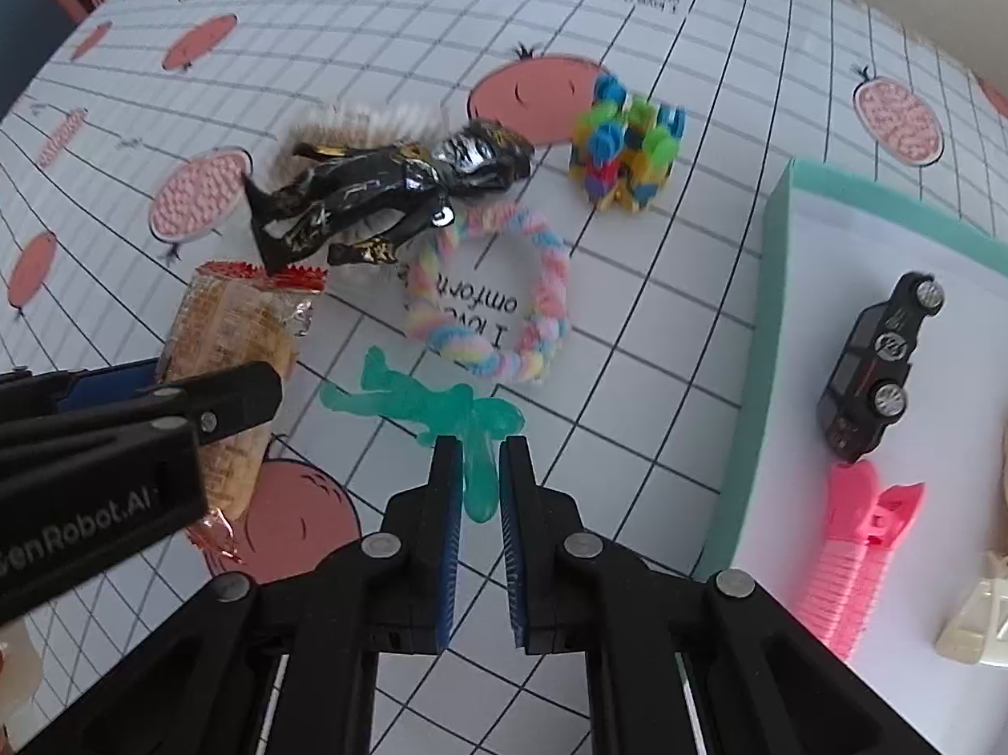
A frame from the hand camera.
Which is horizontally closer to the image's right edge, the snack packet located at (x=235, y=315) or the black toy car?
The black toy car.
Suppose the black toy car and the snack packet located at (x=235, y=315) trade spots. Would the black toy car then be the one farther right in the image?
No.
